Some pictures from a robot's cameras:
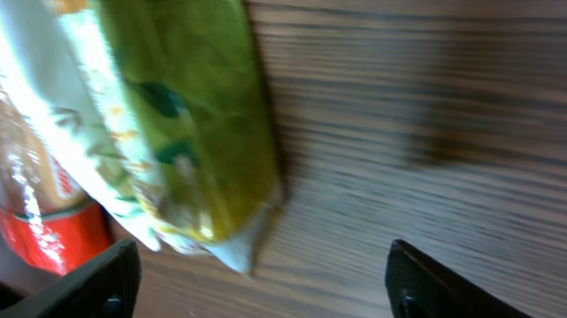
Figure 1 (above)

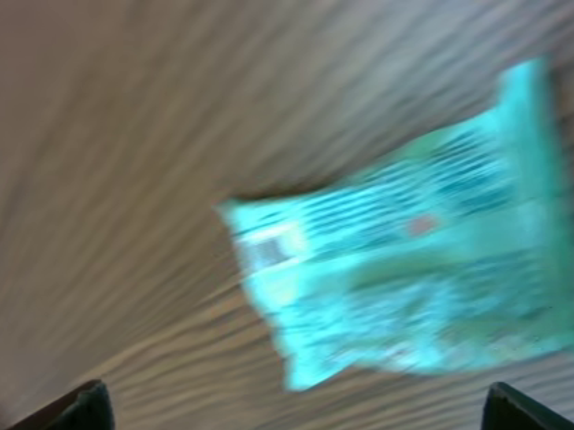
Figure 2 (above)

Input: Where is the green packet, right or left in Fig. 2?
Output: right
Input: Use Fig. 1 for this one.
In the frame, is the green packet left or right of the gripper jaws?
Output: left
